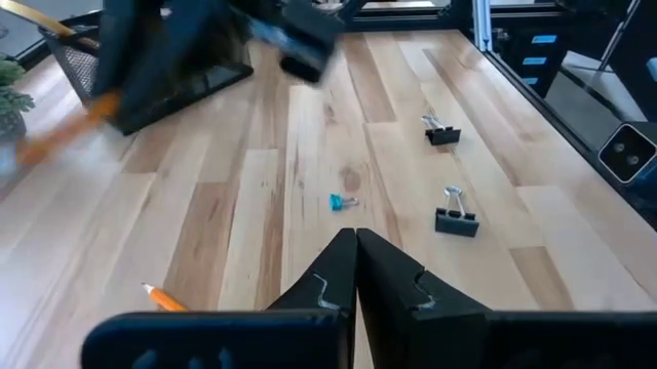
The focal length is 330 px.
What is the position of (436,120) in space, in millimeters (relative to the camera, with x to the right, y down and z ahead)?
(129, -82, 405)

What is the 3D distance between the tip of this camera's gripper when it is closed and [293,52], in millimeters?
132

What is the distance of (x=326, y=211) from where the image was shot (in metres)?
0.30

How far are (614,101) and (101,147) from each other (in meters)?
2.47

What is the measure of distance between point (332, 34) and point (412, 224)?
17.2cm

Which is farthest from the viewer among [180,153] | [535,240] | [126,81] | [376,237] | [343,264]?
[180,153]

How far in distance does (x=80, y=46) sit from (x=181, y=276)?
0.30 meters

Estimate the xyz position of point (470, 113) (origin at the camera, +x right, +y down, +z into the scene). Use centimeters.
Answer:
(17.5, -9.3, 41.6)

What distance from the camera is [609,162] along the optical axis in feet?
1.06

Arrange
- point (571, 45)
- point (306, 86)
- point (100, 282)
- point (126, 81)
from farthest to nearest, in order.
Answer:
point (571, 45) → point (306, 86) → point (100, 282) → point (126, 81)

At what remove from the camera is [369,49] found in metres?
0.56

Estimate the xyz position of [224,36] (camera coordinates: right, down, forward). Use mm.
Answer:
(-56, -80, 175)

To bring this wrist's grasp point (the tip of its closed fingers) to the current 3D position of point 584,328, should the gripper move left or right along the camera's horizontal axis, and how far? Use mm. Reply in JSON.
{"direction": "right", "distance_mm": 17}

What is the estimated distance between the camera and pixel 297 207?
0.995 ft

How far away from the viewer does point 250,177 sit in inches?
13.12

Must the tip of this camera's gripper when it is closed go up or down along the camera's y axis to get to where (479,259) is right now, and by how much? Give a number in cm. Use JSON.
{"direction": "down", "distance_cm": 3.8}

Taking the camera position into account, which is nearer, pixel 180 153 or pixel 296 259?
pixel 296 259

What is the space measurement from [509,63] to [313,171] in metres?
0.55

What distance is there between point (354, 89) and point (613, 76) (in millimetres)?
2495

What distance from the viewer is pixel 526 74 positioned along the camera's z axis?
0.68 m

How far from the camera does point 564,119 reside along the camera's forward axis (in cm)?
39.8

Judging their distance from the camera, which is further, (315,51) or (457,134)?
(457,134)

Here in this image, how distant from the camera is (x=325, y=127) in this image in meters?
0.40

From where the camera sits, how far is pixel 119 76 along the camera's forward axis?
7.24 inches

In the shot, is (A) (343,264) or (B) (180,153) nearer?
(A) (343,264)

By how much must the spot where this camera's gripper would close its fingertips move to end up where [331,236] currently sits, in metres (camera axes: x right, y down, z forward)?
(-0.010, 0.022, 0.170)

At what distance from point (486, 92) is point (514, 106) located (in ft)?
0.15
